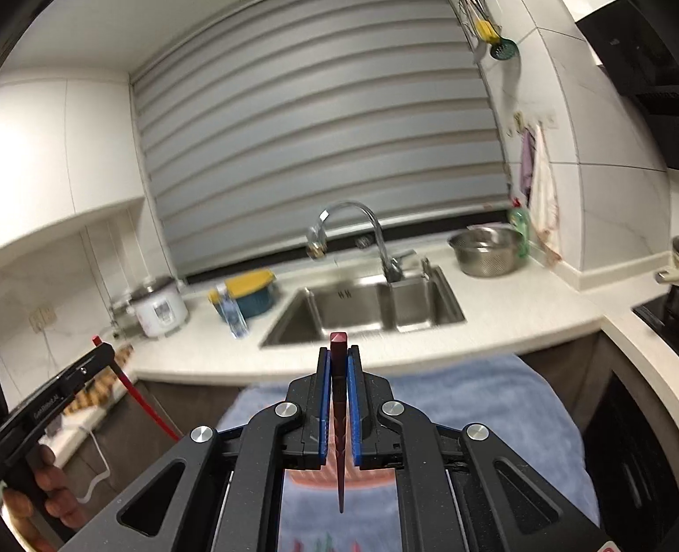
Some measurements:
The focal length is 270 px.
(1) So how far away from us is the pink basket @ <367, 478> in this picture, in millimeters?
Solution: 334
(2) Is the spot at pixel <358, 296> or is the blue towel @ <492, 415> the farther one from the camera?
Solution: spot at pixel <358, 296>
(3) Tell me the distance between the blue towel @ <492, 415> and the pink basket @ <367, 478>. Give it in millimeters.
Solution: 243
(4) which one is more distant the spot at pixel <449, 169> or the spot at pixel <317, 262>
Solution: spot at pixel <317, 262>
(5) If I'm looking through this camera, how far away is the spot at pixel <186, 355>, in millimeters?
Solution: 807
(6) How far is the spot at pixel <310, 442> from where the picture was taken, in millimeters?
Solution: 62
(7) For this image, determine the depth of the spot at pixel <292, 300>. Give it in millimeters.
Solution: 1045
